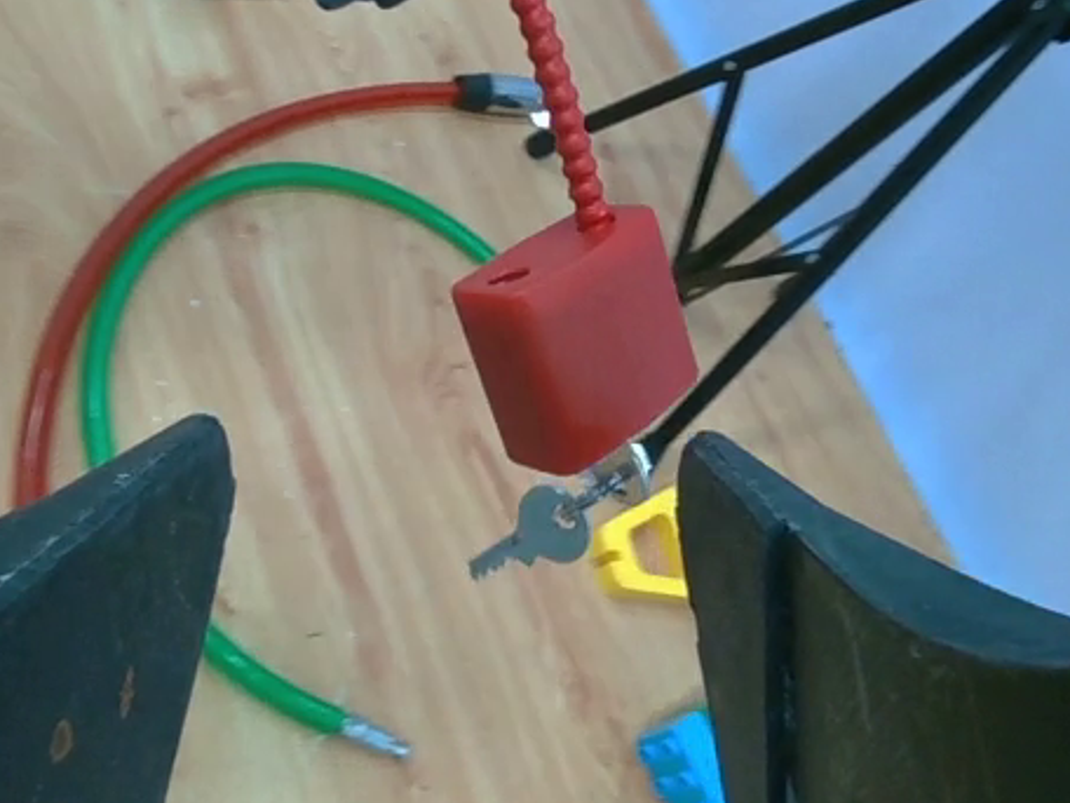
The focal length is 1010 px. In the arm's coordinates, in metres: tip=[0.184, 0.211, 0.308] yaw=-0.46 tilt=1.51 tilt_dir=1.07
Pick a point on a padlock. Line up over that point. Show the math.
Padlock: at (576, 332)
Where the gripper would land: (449, 447)
Error right in the picture ~ 0.006 m
Error up in the picture ~ 0.008 m
Picture right, in the arm's axes = (cos(yaw), sin(yaw)) = (cos(-0.46), sin(-0.46)) = (0.896, -0.444)
Picture up, in the arm's axes = (-sin(yaw), cos(yaw)) = (0.444, 0.896)
Move = error right * picture right + error up * picture up = 0.006 * (0.896, -0.444) + 0.008 * (0.444, 0.896) = (0.009, 0.005) m
New position = tip + move = (0.184, 0.211) + (0.009, 0.005) = (0.193, 0.216) m
Distance to move = sqrt(0.009**2 + 0.005**2) = 0.010 m
Already lined up (within 0.02 m)? 0.010 < 0.02, so yes
